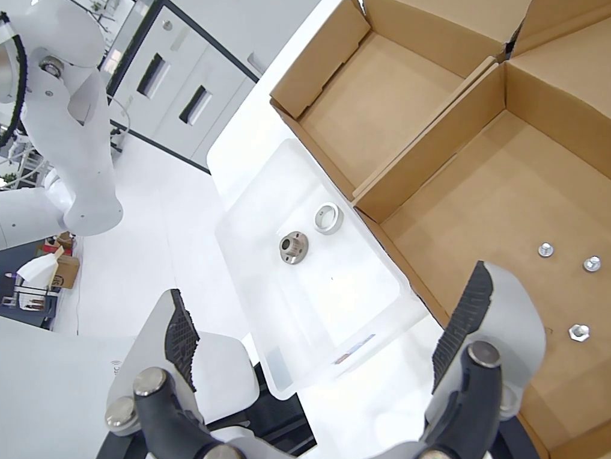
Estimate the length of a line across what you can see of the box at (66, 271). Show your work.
True span ≈ 42.3 cm
Edge pixels: (62, 287), (70, 256)
Span in the image = √((70 − 62)² + (287 − 256)²) = 32 px
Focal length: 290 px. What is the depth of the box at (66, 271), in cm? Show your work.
Distance from the camera = focal length × true span / span in the image = 290 × 42.3 / 32 = 383.3 cm
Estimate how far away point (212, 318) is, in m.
1.818
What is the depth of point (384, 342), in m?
0.360
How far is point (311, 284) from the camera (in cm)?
45.0
